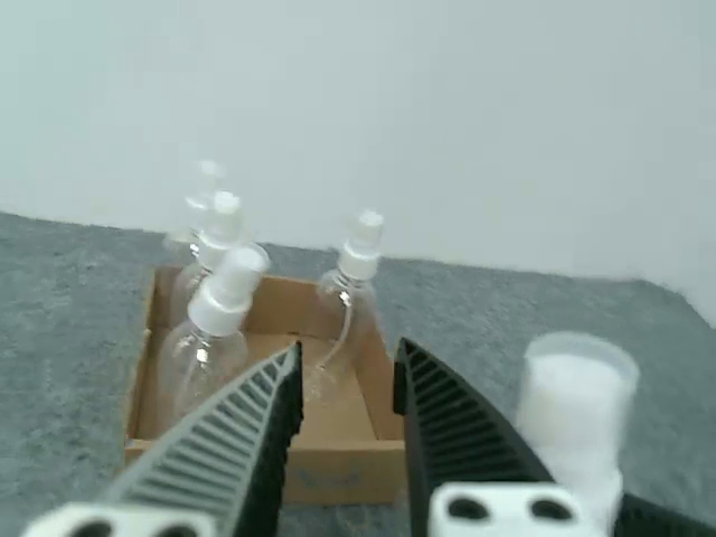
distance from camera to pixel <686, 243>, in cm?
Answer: About 64.6 centimeters.
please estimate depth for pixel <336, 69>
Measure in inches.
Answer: About 16.7 inches.
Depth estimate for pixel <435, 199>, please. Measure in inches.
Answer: About 20.8 inches.
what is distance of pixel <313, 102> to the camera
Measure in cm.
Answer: About 43.6 centimeters.
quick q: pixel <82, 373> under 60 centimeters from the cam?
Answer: Yes.
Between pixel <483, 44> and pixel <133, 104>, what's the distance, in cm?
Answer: About 29.5 centimeters.
